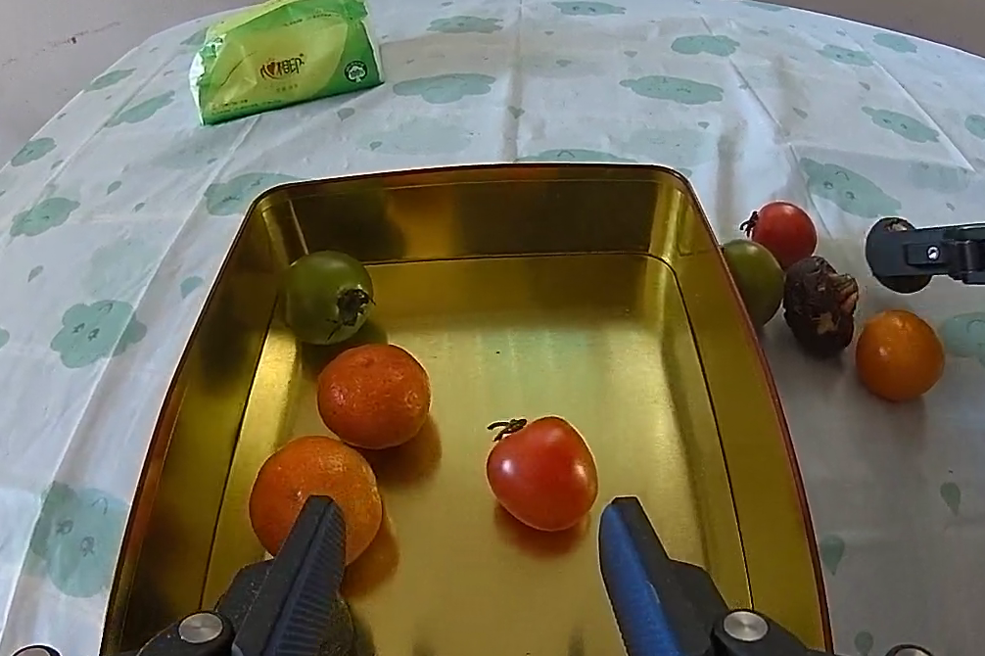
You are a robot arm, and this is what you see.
1. Which one would leave less free room on a small plate if set down on it, the green tissue pack or the orange seen at column 375, row 395?
The green tissue pack
2. After a left-right flip of the picture, where would the green tissue pack sit relative to the small red tomato seen at column 543, row 484: right or left?
Right
3. If I'm setting the green tissue pack down, will it need more room than the orange seen at column 375, row 395?
Yes
4. A gripper sweeps horizontally across the image from the right edge to the left edge. Which does it pass first, the small red tomato seen at column 543, row 484 or the orange seen at column 375, row 395?
The small red tomato
5. With the camera turning leftward, would whatever is at the centre of the current view leave the shot earlier or later than the green tissue pack?
Earlier
6. If a background remover erased everything farther away than the nearer of the orange seen at column 375, row 395 and the green tissue pack, would the orange seen at column 375, row 395 survive?
Yes
